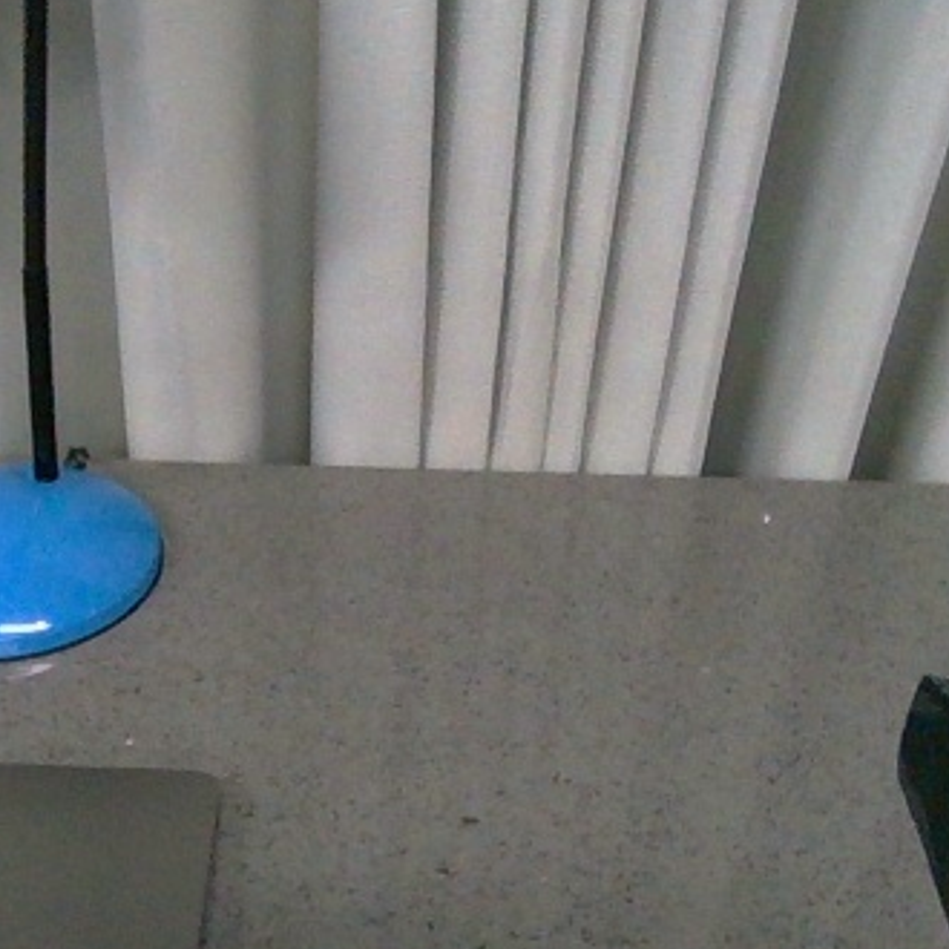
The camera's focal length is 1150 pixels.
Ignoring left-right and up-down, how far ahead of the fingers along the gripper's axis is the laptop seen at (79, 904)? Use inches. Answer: 6.8
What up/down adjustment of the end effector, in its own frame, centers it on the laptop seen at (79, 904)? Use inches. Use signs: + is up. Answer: -9.6
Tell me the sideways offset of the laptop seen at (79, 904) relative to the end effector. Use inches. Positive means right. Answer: -3.5
